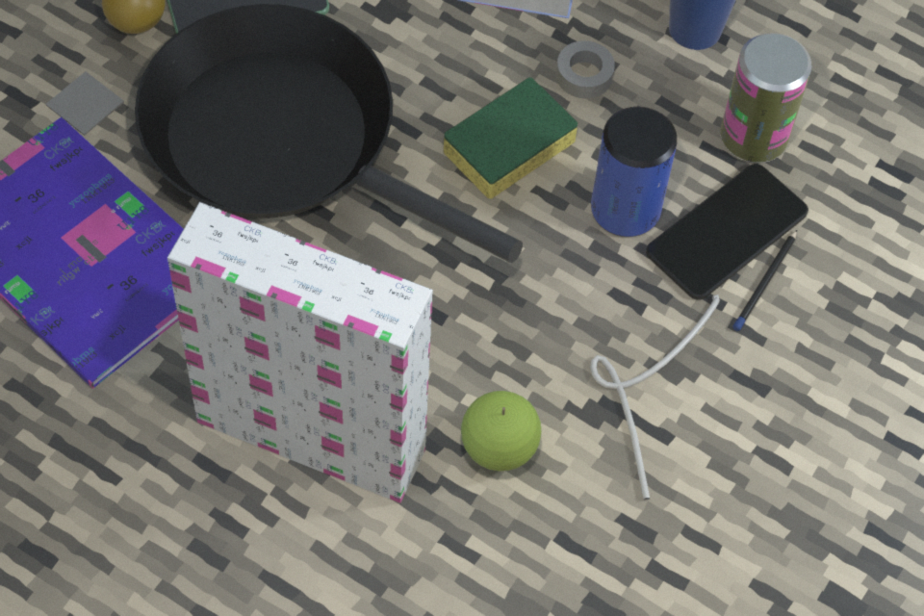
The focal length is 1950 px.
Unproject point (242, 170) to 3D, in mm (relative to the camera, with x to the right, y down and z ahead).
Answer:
(-206, -129, 1824)

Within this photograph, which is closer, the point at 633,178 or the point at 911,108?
the point at 633,178

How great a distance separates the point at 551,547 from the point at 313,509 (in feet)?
0.674

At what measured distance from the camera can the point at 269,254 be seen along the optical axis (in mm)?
1461

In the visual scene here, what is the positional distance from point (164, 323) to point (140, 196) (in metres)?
0.138

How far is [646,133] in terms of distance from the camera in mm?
1718

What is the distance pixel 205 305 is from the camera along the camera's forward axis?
1498 millimetres

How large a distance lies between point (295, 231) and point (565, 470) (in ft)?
1.118

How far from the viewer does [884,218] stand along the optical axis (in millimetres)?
1828

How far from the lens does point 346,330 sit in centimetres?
143.9

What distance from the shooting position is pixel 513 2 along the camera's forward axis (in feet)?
6.332

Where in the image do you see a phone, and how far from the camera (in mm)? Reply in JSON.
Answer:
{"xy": [727, 231], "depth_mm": 1805}

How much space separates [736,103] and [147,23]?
568 mm

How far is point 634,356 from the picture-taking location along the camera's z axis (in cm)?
174.5

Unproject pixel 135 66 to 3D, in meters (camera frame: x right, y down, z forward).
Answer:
(-0.316, -0.233, 1.885)

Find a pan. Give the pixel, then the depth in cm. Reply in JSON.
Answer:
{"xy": [279, 118], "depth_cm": 185.6}

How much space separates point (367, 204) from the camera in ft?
5.957

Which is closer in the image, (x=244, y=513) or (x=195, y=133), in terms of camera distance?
(x=244, y=513)

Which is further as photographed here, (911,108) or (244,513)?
(911,108)
